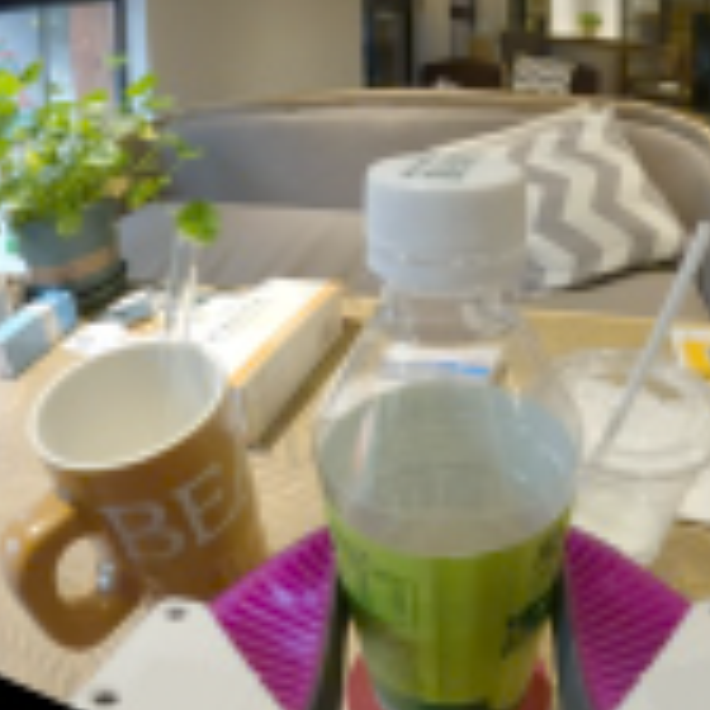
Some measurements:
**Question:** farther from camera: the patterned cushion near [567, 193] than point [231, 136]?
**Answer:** nope

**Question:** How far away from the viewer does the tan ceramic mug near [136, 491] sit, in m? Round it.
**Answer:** 0.18 meters

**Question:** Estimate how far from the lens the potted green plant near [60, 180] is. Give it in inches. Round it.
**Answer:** 20 inches

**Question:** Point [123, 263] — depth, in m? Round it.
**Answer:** 0.65 meters

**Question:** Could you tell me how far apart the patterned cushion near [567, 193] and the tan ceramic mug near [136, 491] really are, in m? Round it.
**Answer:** 1.06 meters

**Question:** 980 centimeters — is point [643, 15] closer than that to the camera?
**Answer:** yep

